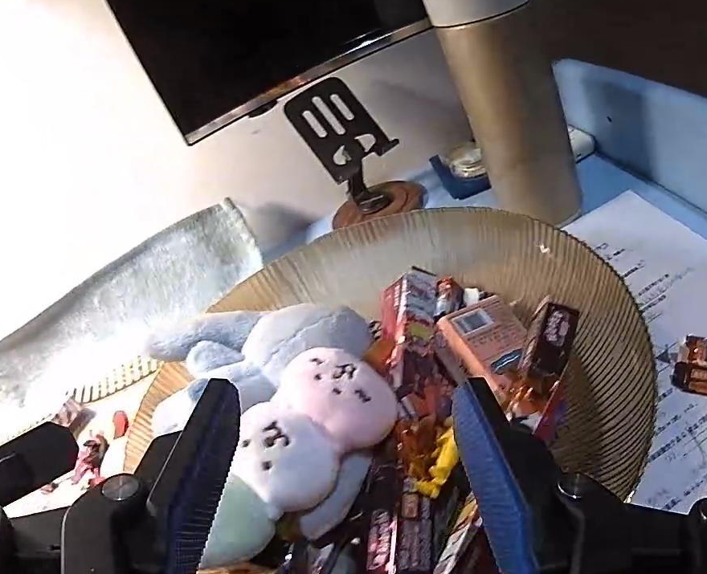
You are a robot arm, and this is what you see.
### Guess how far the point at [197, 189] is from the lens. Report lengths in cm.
About 47.1 centimetres.

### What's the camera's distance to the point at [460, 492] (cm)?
About 18.5 centimetres.

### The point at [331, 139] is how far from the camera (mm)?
About 428 millimetres.

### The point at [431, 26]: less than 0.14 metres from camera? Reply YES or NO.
NO.

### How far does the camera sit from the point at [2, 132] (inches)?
About 15.1 inches.

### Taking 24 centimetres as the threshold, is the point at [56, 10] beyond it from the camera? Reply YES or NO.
YES.

